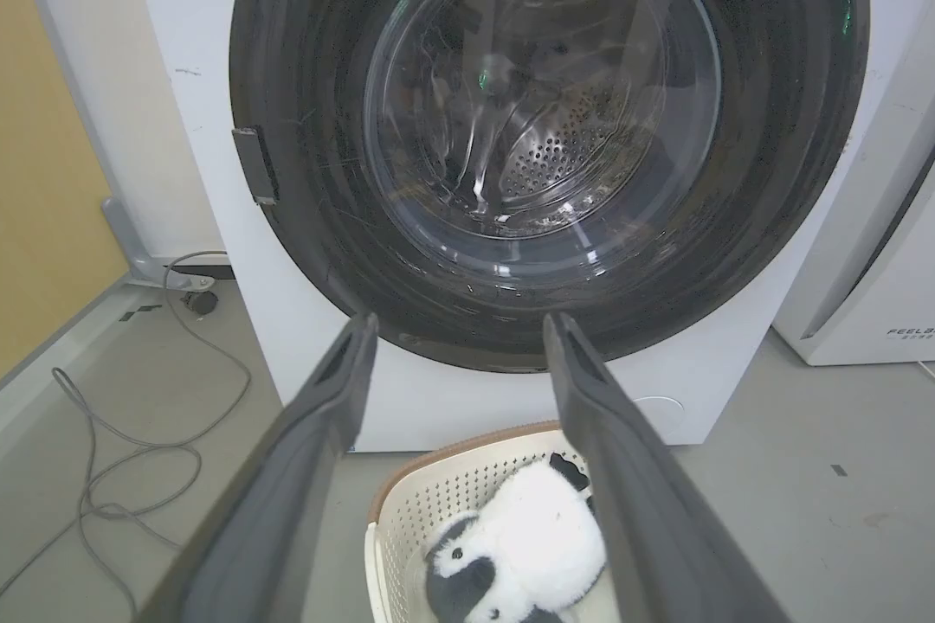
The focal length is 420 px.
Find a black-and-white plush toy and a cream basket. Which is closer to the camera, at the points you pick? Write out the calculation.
Black-and-white plush toy: pixel (518, 552), depth ≈ 43.9 cm
Cream basket: pixel (444, 483), depth ≈ 51.2 cm
Compare the depths: 43.9 < 51.2
Closer: black-and-white plush toy
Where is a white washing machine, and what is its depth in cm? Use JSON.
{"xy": [486, 161], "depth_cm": 42.2}
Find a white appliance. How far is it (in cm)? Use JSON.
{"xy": [910, 286], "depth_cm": 66.4}
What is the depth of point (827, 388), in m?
0.763
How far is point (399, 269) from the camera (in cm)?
42.4
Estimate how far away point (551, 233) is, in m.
0.461
